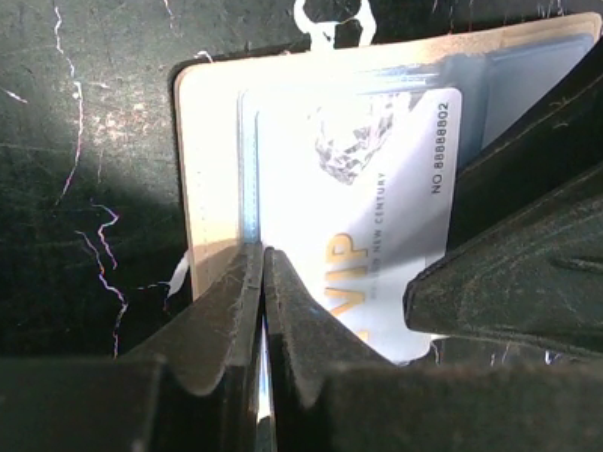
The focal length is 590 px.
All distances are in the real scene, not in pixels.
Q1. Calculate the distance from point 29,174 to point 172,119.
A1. 0.032 m

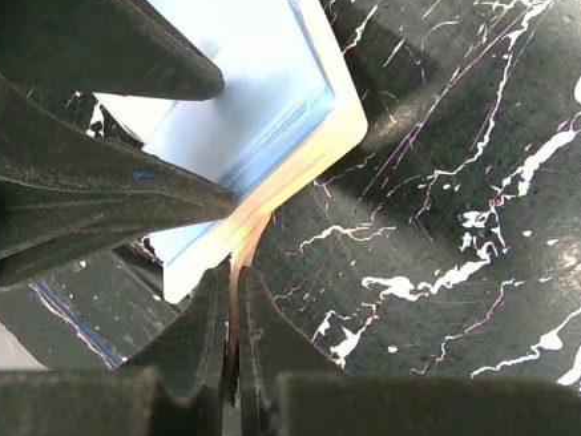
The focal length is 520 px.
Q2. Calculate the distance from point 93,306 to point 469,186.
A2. 0.219 m

